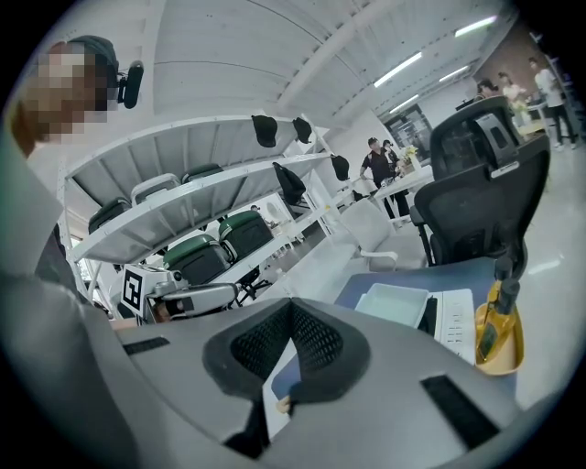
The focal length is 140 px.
Query: At what distance from the camera does pixel [345, 246] appear?
Result: 1.187 meters
Query: At what distance from the camera does the pan at pixel [394, 302] appear?
Result: 0.310 meters
Query: At what distance from the camera does pixel [286, 169] appear?
Result: 0.768 meters
